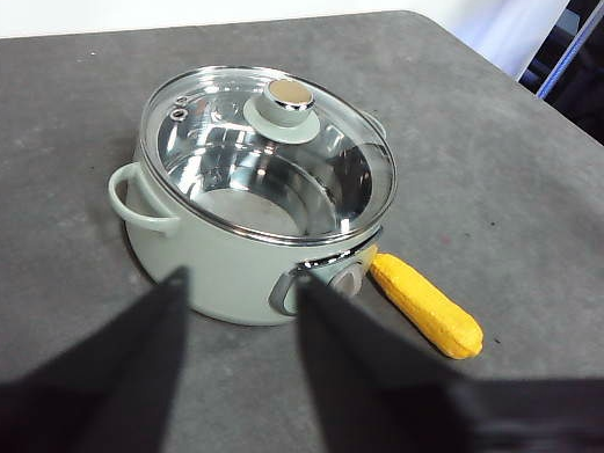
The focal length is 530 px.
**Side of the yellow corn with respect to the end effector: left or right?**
Right

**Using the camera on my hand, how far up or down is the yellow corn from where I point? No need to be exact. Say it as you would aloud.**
Down twenty-four centimetres

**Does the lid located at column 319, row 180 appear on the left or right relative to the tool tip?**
Right

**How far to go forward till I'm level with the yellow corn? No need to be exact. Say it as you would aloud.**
Thirty centimetres

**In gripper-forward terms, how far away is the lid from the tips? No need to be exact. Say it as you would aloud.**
Forty-one centimetres

